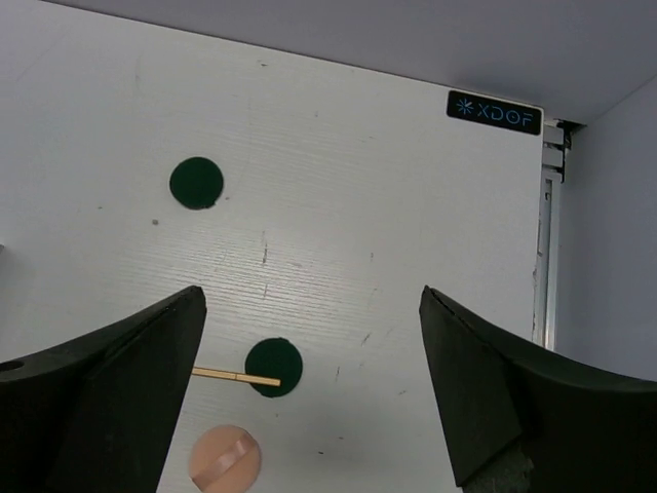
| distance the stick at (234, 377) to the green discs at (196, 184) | 19.2 cm |
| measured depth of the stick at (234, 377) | 36.3 cm |
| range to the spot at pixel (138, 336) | 9.9 cm |
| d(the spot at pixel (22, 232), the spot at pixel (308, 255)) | 27.5 cm |
